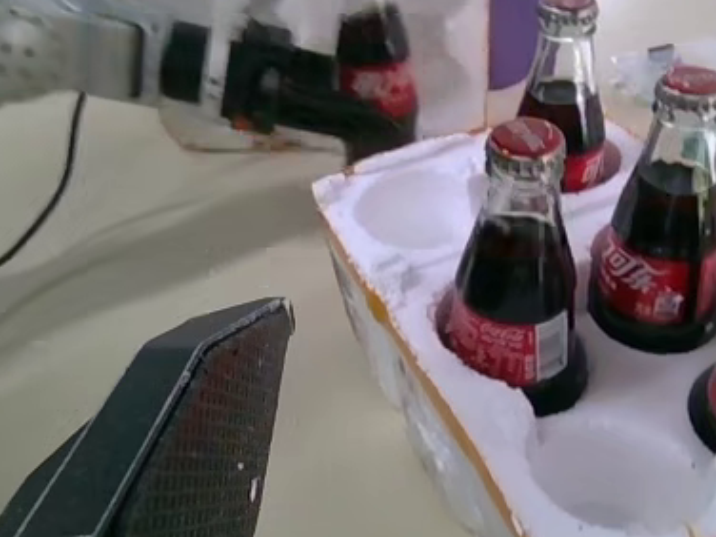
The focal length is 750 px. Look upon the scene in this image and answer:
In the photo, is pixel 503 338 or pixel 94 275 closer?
pixel 503 338

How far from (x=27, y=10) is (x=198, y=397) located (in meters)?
0.40

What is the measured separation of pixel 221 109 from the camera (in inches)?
17.30

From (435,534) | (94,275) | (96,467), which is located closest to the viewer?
(96,467)

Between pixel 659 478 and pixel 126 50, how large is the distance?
1.132 ft

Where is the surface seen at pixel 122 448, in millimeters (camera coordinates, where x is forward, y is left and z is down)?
(66, 20, 15)

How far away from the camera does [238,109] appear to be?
43.9cm

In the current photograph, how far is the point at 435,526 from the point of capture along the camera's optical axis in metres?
0.35

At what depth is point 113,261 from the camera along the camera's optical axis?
532mm

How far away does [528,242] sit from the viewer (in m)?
0.27

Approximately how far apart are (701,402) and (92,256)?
1.348 feet

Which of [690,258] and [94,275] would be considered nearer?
[690,258]

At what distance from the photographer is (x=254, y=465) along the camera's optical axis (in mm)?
87

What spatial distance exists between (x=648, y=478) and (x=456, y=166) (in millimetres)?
187

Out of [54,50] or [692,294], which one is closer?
[692,294]

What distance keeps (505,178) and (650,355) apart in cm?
12.0

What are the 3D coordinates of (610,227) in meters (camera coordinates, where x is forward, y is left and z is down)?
(0.320, -0.111, -0.018)

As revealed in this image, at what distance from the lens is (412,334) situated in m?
0.31

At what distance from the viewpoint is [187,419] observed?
7.1cm

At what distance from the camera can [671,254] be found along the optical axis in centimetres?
29.9

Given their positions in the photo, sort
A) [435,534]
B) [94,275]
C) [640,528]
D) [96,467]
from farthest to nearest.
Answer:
[94,275]
[435,534]
[640,528]
[96,467]

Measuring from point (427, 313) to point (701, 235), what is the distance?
0.12 m

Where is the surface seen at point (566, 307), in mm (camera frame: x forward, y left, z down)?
(290, -83, 15)
